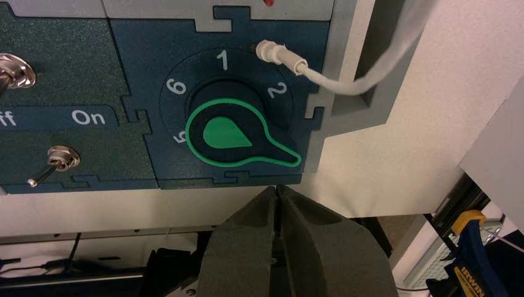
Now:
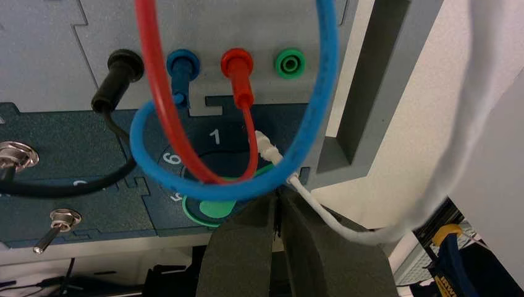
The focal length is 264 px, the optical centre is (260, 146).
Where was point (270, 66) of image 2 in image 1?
out of view
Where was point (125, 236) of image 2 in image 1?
[125, 186]
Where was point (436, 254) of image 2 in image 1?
[456, 244]
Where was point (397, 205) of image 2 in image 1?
[414, 188]
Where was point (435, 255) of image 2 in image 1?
[455, 245]
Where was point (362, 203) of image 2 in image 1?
[376, 185]
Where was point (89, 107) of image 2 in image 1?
[89, 14]
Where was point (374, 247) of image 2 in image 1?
on the gripper
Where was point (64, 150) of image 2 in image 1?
[62, 69]
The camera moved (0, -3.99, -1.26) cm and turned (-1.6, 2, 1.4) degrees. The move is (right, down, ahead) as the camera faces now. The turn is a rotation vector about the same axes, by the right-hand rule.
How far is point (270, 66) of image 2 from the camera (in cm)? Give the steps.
Same point in image 1: out of view, so can't triangulate
Depth ≈ 11.7 cm
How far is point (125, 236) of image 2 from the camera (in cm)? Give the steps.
Same point in image 1: (125, 186)
Lens distortion: small
Without the rotation = (125, 186) rotated by (1.6, -2, -1.4) degrees = (115, 183)
Shift in y = 183 − 236 = -53 px
Pixels from centre = 183 − 146 = 37 px
Depth = (focal length × move down − pixels from centre × move ahead) ÷ shift = (264 × (-3.99) − 37 × (-1.26)) ÷ (-53) = (-1053.36 − (-46.62)) ÷ (-53) = -1006.74 ÷ (-53) = 19.0 cm
